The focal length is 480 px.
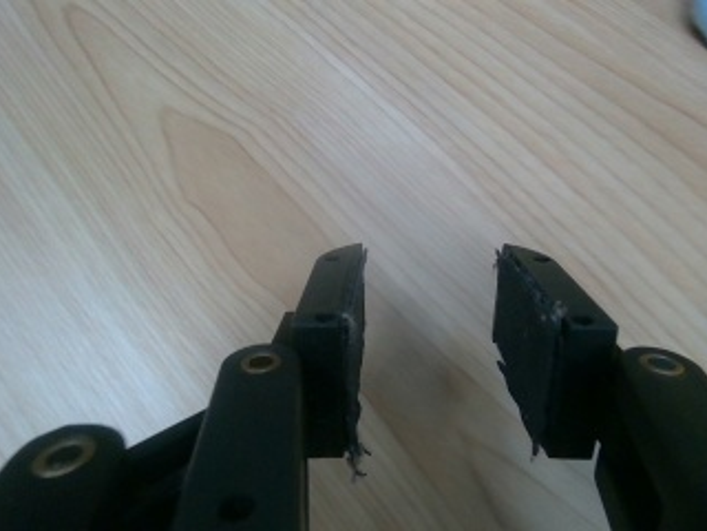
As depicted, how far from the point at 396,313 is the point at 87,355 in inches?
3.02

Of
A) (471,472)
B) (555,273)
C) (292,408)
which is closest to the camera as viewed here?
(292,408)

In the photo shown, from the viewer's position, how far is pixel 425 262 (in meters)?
0.13

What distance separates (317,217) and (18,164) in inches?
3.45

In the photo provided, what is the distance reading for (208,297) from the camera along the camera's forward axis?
126 mm

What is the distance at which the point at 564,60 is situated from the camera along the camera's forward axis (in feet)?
0.52

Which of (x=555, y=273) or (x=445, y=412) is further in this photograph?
(x=445, y=412)

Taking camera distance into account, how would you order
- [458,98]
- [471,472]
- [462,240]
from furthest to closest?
[458,98], [462,240], [471,472]

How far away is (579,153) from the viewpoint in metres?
0.14

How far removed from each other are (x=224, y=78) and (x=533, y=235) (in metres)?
0.11

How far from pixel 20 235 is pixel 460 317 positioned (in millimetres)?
120

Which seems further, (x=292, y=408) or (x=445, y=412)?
(x=445, y=412)

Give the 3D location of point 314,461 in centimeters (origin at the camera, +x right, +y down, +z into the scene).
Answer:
(-0.9, 4.5, 11.0)

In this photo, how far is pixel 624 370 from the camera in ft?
0.21

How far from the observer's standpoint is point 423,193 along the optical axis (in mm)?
138

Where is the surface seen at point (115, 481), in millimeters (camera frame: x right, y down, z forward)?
(-27, 24, 56)

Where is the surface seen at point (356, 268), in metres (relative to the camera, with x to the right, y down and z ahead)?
(0.001, 0.001, 0.091)

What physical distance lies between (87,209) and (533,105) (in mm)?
137

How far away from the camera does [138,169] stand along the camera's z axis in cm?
14.3

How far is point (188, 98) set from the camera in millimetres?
153

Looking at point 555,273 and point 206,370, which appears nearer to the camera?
point 555,273

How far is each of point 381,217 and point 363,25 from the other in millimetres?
76

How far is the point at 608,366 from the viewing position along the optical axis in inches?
2.74
